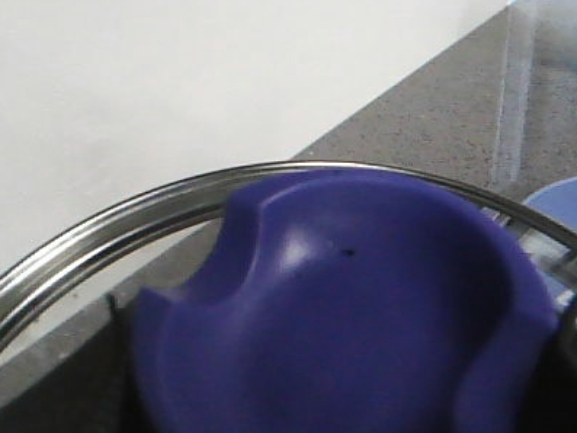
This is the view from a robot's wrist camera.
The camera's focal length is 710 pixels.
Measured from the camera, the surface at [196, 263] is 465 mm away.
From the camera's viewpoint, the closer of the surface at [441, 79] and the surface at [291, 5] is the surface at [291, 5].
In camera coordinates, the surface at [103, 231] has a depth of 202 mm.
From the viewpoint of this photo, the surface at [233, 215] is 119 mm away.
